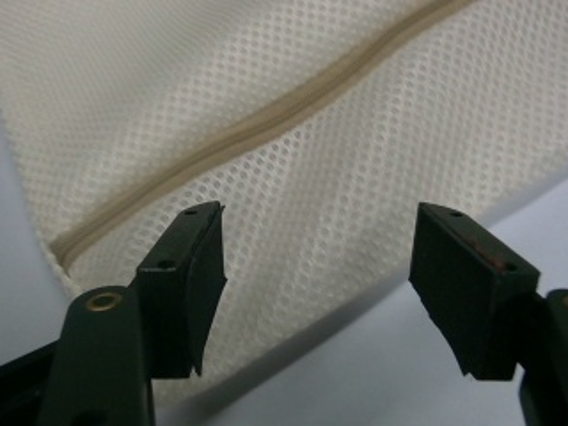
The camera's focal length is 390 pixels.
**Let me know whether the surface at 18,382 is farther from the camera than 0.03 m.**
yes

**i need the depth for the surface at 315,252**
11.5 cm

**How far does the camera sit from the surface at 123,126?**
14.8 cm

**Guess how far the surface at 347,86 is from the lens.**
15.4 cm

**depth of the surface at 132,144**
14.4 cm

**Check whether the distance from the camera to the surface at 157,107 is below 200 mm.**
yes

